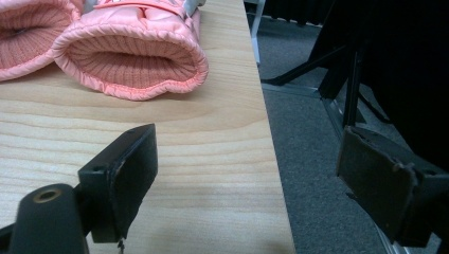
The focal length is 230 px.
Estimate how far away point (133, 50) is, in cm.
15.1
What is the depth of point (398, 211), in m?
0.066
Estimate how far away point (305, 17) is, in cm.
207.7
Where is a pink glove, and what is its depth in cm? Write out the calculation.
Position in the image: (128, 50)
Opposite edges: (54, 50), (201, 50)
Size in the image = 201 - 54 = 147 px
Physical size ≈ 9.0 cm
Depth = focal length × physical size / size in the image = 230 × 9.0 / 147 = 14.1 cm
